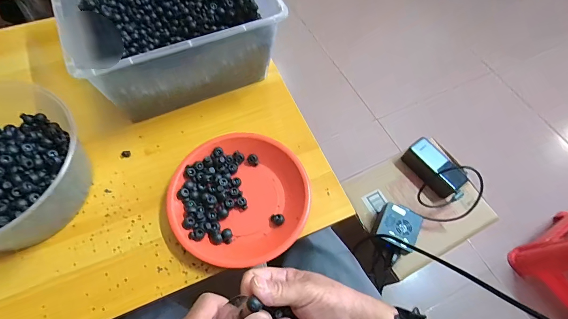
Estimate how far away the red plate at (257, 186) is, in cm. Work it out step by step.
Edge pixels: (165, 200), (311, 200)
True size ≈ 21.3 cm
Size in pixels = 311 - 165 = 146 px
Focal length ≈ 310 px
Depth = focal length * true size / size in pixels = 310 * 21.3 / 146 = 45.2 cm
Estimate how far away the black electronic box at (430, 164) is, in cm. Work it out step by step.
Edge pixels: (411, 144), (458, 190)
True size ≈ 14.7 cm
Size in pixels = sqrt((458 - 411)^2 + (190 - 144)^2) = 66 px
Depth = focal length * true size / size in pixels = 310 * 14.7 / 66 = 69.0 cm
